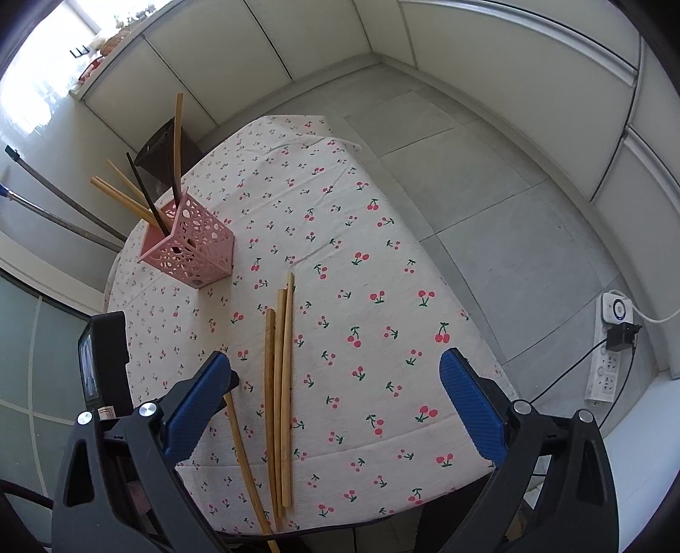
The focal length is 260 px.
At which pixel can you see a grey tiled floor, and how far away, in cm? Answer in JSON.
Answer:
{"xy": [488, 191], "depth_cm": 51.2}

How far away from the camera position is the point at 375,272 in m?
0.244

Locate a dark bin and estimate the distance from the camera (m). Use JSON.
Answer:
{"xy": [163, 149], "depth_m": 0.730}

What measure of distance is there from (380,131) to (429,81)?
0.332 meters

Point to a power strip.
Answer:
(604, 378)

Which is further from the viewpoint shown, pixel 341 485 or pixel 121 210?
pixel 121 210

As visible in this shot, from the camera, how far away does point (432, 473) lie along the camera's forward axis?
0.514 ft

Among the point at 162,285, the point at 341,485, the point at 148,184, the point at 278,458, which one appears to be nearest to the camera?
the point at 341,485

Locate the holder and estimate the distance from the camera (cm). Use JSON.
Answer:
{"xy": [188, 246], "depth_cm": 24.7}

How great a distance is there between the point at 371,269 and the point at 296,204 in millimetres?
138

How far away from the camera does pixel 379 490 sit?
164 millimetres

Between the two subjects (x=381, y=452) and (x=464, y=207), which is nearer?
(x=381, y=452)

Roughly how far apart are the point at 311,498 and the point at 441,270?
44.6 cm

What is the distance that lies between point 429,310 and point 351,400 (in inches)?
3.98

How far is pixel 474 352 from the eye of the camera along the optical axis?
18.5 centimetres

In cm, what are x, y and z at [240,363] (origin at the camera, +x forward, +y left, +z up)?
(25.6, 10.0, -8.7)

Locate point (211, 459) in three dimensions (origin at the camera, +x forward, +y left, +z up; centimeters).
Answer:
(22.2, 14.1, -20.2)

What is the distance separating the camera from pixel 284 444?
0.656 ft

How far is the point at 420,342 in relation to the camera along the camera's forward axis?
0.205 metres

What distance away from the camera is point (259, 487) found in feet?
0.638

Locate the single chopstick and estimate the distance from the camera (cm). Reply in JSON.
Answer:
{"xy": [246, 463], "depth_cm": 20.7}

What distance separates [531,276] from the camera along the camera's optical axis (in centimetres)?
41.2
